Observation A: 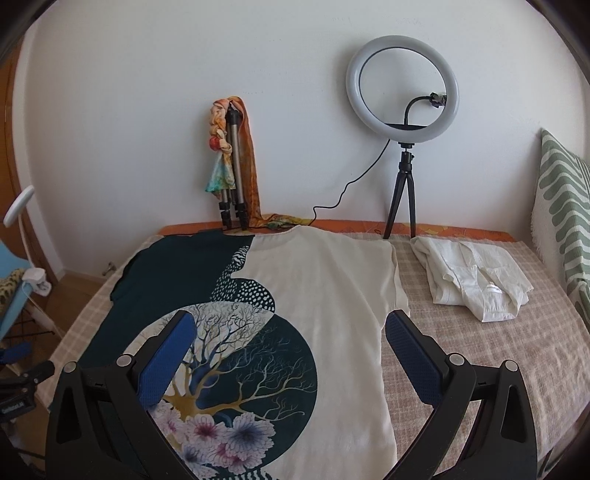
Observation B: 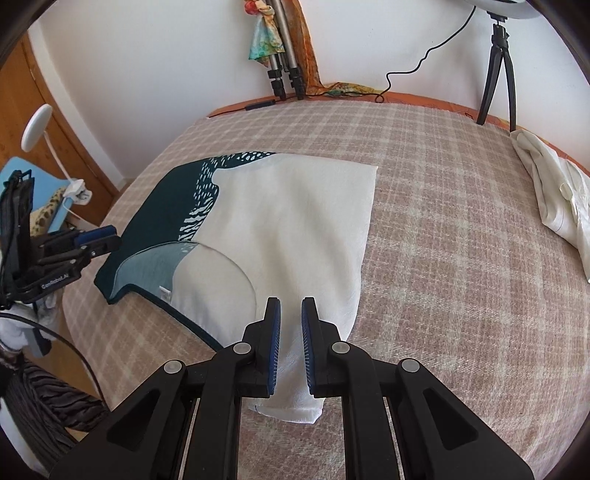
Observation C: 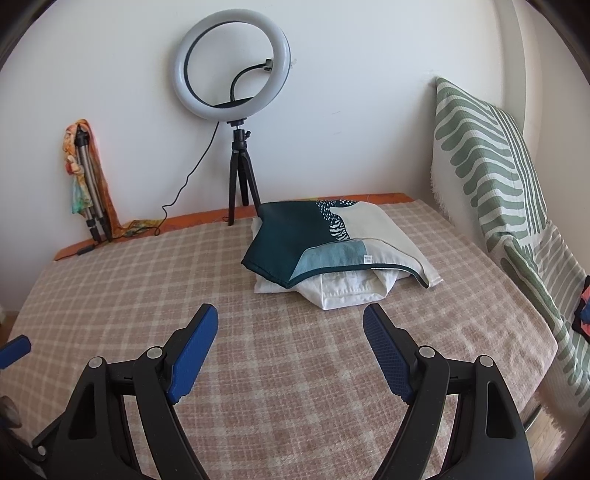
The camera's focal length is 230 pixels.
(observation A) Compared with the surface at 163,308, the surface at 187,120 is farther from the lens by 6.4 inches.
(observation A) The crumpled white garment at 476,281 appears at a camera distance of 11.5 inches.
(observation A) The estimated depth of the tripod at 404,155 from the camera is 17.1 inches.
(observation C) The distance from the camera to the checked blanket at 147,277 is 13.9 inches.
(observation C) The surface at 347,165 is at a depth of 22.7 inches.
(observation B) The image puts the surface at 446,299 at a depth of 4.9 inches.
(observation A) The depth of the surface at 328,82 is 16.5 inches.
